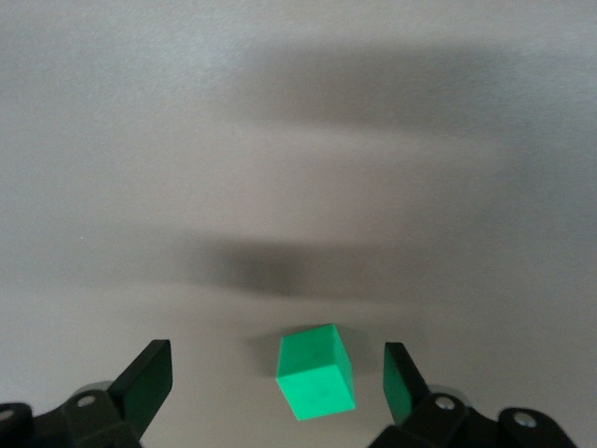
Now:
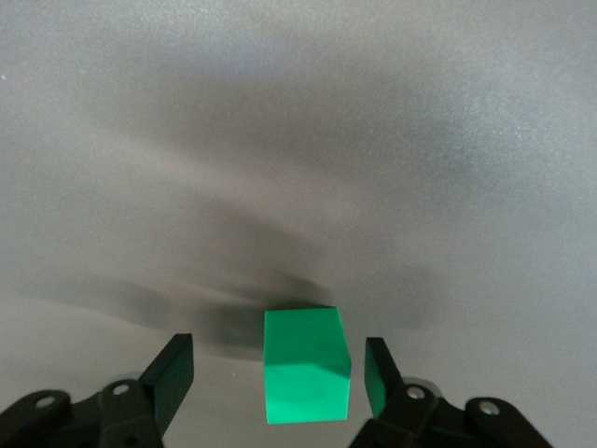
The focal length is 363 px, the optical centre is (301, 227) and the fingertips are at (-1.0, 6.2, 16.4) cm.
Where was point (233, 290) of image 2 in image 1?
[255, 323]
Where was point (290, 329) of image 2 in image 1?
[296, 347]
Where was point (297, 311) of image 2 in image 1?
[303, 333]
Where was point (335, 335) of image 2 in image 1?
[329, 346]
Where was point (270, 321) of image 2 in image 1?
[284, 344]
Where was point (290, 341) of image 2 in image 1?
[294, 356]
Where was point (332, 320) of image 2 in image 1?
[328, 335]
